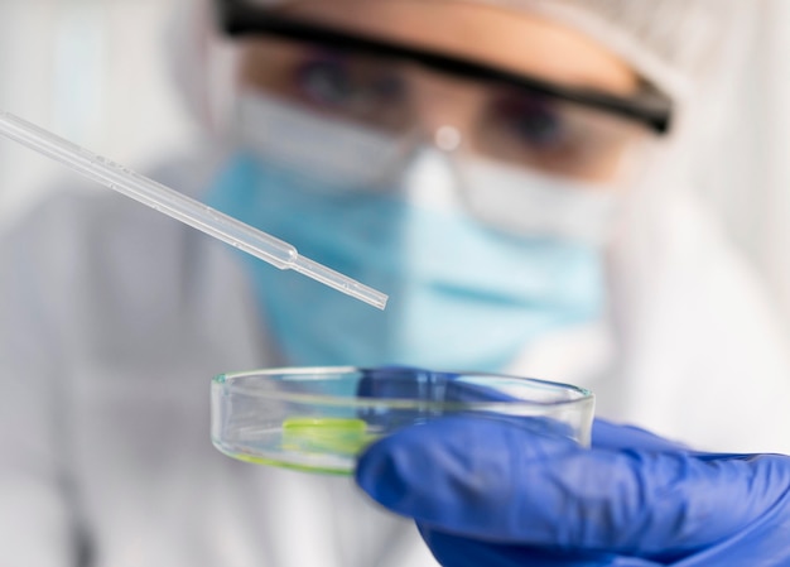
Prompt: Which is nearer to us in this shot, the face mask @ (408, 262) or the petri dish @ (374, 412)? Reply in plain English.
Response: Comparing the face mask @ (408, 262) and the petri dish @ (374, 412), the smaller distance from the camera belongs to the petri dish.

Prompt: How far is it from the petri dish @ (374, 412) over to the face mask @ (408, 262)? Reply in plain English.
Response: The segment joining the petri dish @ (374, 412) and the face mask @ (408, 262) has a length of 6.5 inches.

